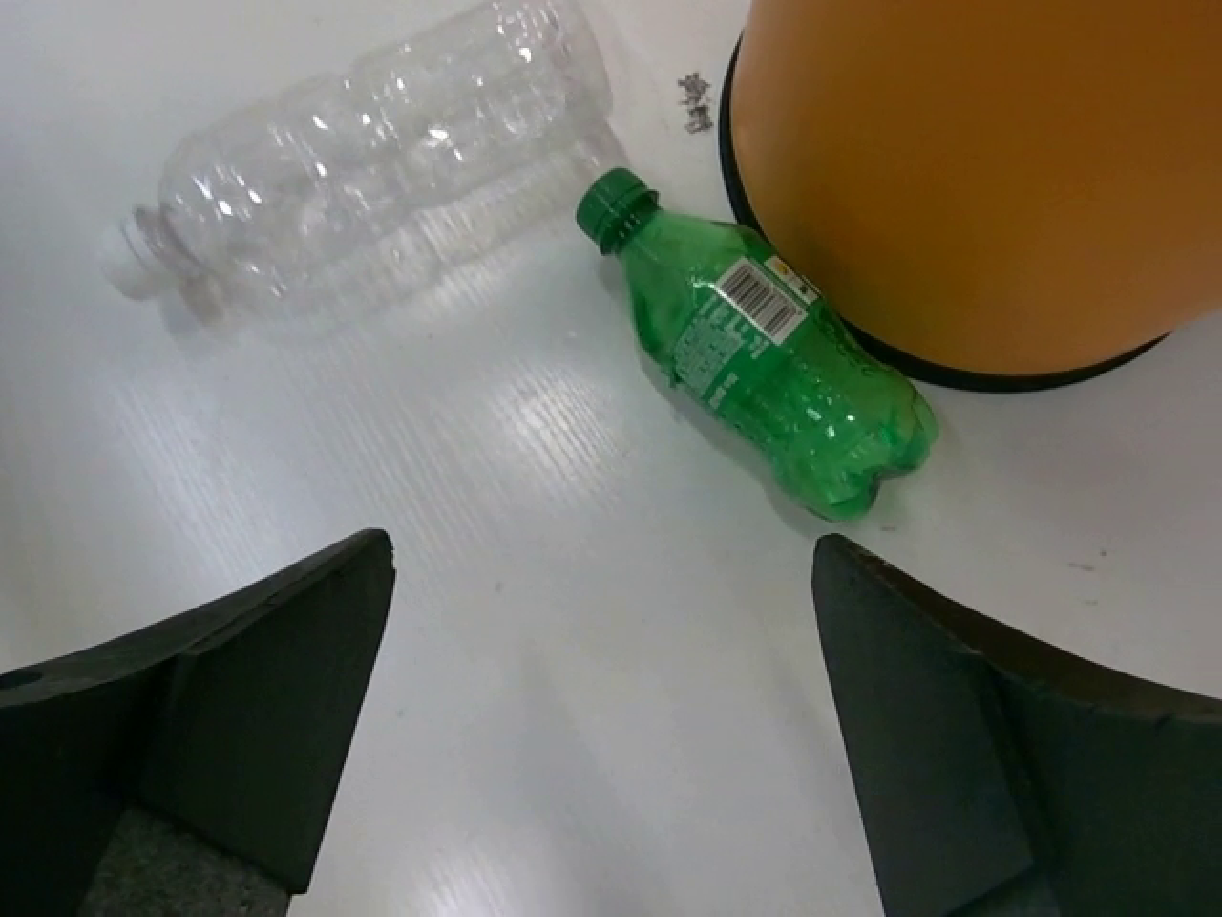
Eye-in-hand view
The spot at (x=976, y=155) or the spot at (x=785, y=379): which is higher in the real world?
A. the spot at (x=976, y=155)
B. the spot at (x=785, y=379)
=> A
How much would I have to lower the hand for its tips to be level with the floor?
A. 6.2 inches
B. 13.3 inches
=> A
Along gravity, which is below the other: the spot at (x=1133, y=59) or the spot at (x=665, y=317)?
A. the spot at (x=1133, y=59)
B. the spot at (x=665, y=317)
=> B
